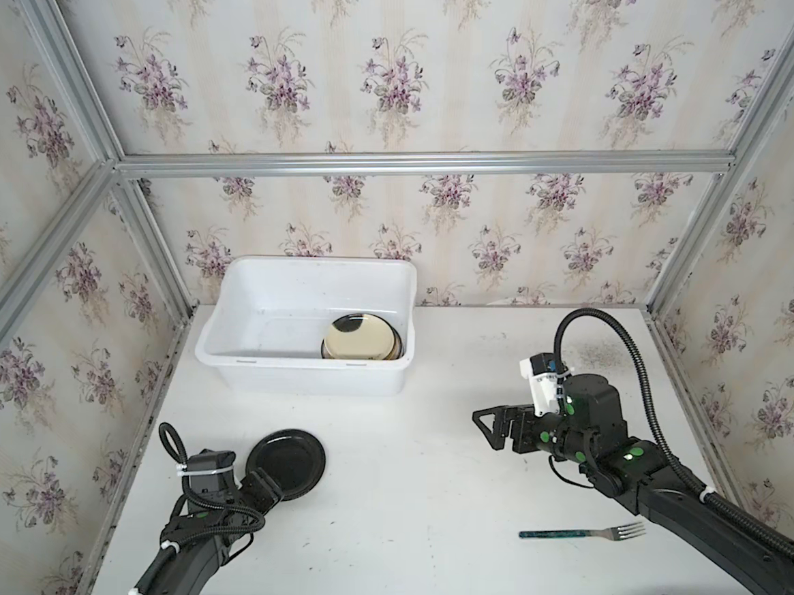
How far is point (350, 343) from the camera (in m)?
1.086
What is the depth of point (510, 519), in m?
0.893
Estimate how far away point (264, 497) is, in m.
0.801
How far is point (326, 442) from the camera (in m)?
0.997
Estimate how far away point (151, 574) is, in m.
0.508
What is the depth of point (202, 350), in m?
0.959
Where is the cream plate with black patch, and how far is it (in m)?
(353, 337), 1.103 m
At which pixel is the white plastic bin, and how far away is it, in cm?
(262, 332), 119.0 cm
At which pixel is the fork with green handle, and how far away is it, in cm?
(625, 530), 87.2 cm
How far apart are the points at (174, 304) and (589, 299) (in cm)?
103.9
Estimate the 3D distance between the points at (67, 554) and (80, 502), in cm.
8.5
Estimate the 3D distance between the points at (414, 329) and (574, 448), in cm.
42.7
